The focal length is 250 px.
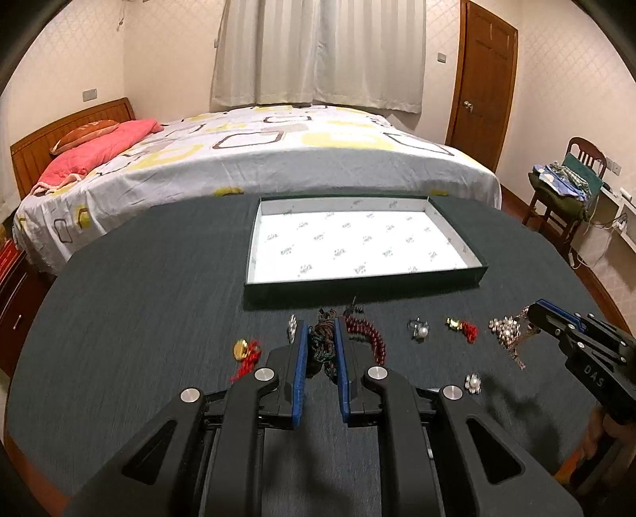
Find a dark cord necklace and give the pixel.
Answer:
(320, 346)

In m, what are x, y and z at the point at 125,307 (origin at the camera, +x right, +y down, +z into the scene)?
(-0.278, 0.058, 0.260)

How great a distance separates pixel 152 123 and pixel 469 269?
1.77 metres

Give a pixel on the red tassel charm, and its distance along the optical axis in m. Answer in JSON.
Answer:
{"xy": [248, 359], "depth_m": 0.217}

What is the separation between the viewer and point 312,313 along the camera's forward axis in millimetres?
274

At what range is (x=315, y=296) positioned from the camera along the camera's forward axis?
281mm

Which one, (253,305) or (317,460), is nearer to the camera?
(317,460)

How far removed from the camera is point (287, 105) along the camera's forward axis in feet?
5.11

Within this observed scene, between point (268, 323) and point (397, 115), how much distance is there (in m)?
2.10

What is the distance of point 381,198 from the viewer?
440 millimetres

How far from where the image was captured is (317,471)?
147 millimetres

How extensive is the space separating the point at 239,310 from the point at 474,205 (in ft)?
2.08

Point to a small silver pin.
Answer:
[293,327]

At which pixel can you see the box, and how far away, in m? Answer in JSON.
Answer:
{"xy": [254, 238], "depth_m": 0.347}

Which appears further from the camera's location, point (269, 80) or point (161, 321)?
point (269, 80)

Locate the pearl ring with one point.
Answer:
(418, 330)

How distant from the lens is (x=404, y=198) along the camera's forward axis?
44.4 centimetres

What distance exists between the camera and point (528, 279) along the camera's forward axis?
330 millimetres

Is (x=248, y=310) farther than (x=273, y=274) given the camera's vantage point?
No

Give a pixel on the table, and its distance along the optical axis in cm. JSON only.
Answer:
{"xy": [139, 310], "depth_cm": 25.9}

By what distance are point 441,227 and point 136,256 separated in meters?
0.56

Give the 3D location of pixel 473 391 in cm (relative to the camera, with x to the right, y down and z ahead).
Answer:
(16.0, 13.1, 19.3)

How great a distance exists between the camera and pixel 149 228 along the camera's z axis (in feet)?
1.38
